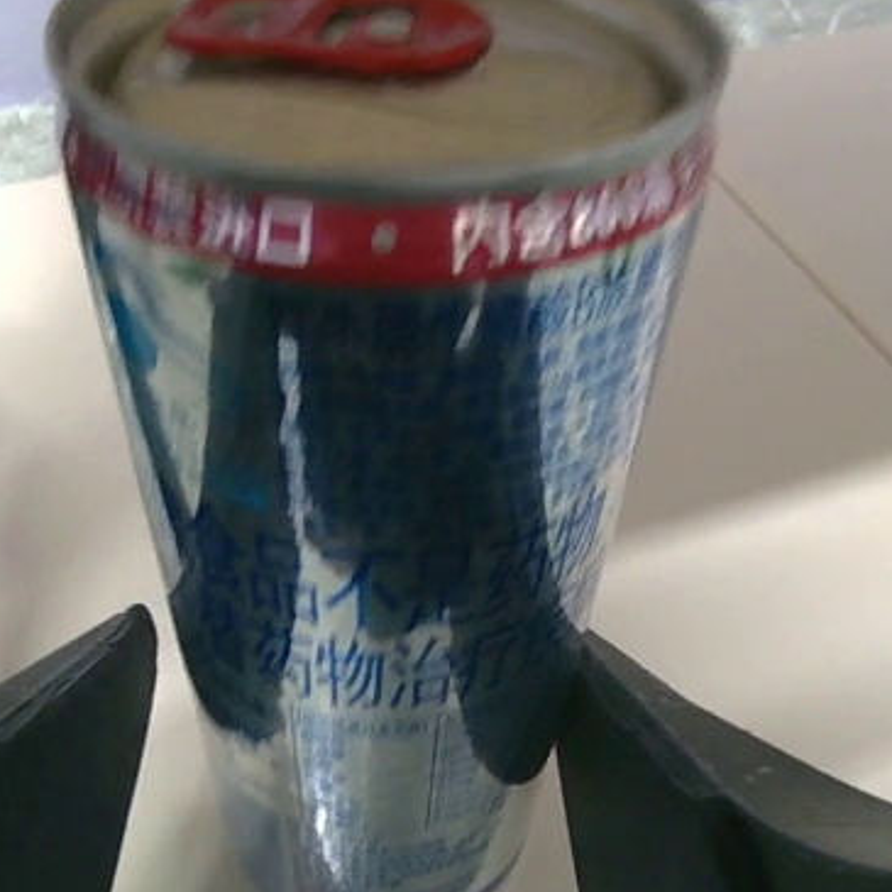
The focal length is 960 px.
[request] Find the cream board near <827, 570> in the image. Is the blue can near <345, 504> to the right or left of it?
[reply] left
[request] Tell me whether the blue can near <345, 504> has to head closer to the camera or farther from the camera to reach the cream board near <827, 570>.
[reply] farther
